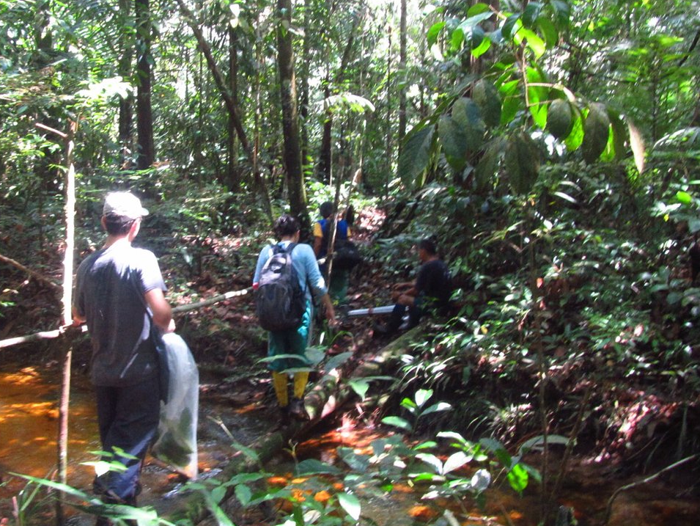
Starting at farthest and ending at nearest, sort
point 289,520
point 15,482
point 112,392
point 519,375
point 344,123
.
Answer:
point 344,123
point 519,375
point 15,482
point 112,392
point 289,520

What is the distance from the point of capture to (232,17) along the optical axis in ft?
30.5

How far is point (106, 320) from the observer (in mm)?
4033

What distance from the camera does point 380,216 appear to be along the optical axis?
13697 millimetres

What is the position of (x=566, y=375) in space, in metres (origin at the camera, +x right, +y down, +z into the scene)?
(1.73, 0.90, 6.24)

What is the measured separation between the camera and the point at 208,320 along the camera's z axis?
8454 millimetres

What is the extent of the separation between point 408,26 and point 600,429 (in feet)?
41.3

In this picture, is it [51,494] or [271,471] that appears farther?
[271,471]

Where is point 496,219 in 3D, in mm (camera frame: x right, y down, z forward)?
(1456, -440, 7648)

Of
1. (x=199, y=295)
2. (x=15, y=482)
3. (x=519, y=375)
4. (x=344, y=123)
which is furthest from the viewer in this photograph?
(x=344, y=123)

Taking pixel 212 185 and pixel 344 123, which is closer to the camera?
pixel 212 185

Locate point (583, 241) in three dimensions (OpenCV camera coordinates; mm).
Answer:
(1987, -190, 6617)

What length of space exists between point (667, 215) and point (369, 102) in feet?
17.0

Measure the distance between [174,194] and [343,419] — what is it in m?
4.10

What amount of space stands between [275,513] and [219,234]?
21.3 feet

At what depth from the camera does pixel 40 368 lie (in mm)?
8440

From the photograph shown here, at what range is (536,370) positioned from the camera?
6148mm

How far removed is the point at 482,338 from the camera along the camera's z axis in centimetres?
655

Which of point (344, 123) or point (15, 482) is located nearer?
point (15, 482)

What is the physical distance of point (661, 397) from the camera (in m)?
5.81

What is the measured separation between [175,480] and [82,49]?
575cm

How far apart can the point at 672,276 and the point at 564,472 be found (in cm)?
329

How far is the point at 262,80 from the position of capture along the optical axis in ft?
36.0
